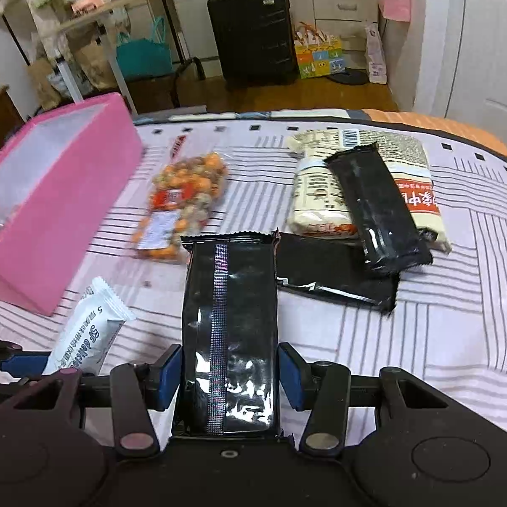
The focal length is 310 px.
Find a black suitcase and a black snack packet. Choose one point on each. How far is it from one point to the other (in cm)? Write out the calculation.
Black suitcase: pixel (255, 34), depth ≈ 109.8 cm
Black snack packet: pixel (229, 333), depth ≈ 13.8 cm
Gap across the image ≈ 114.3 cm
Depth gap = 109.8 - 13.8 = 96.0 cm
Distance = √(gap across the image² + depth gap²) = √(114.3² + 96.0²) = 149.3 cm
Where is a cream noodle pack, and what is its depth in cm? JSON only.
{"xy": [322, 194], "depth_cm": 27.0}
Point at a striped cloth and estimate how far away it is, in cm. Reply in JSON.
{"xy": [465, 324], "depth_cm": 20.9}
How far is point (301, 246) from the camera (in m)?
0.27
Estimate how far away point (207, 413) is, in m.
0.12
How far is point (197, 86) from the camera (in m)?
1.46
